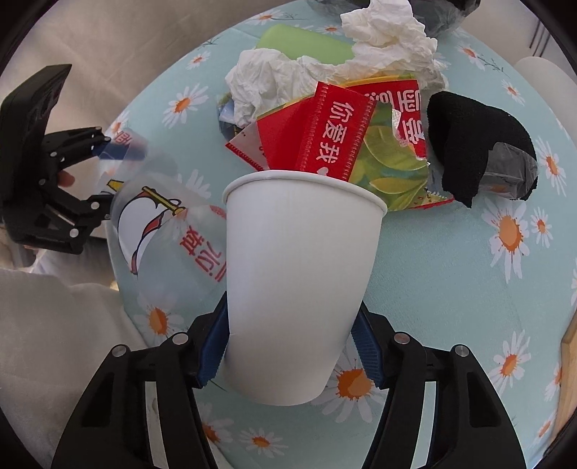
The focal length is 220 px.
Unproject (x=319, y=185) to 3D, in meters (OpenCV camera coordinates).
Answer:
(0.010, -0.018, 0.072)

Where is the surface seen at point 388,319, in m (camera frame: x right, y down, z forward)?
(0.061, 0.048, 0.117)

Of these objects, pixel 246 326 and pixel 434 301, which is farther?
pixel 434 301

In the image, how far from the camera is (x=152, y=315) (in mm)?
158

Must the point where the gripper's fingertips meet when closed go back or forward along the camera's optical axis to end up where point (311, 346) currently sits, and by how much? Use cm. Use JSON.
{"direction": "back", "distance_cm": 4.9}

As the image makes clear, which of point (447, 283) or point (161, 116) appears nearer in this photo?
point (447, 283)

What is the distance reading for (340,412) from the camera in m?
0.112

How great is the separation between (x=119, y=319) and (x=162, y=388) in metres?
0.175

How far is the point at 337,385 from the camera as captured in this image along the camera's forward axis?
117 mm

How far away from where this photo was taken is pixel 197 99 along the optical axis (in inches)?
7.62

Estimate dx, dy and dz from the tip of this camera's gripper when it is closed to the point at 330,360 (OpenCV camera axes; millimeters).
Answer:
(18, 17, -42)

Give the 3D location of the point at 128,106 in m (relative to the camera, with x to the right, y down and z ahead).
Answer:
(-0.264, -0.220, 0.246)

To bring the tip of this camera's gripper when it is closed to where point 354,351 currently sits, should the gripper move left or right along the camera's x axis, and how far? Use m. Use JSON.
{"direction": "right", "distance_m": 0.040}

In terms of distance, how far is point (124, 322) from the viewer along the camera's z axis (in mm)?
163

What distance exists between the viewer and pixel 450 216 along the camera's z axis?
0.384 feet

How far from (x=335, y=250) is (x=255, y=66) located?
0.129 metres

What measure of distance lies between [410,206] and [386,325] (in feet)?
0.216

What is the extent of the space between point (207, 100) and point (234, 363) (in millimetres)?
233

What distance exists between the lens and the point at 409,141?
0.286ft

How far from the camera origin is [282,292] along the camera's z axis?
7.7cm

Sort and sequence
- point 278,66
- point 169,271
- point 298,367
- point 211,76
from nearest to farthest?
point 298,367 < point 278,66 < point 169,271 < point 211,76

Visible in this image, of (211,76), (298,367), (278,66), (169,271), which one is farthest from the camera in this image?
(211,76)

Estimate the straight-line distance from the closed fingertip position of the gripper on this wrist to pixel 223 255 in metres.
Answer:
0.056

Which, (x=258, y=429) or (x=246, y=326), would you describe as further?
(x=258, y=429)

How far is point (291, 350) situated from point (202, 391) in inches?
4.66

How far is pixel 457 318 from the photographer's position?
0.344ft

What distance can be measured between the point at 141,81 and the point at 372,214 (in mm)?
589
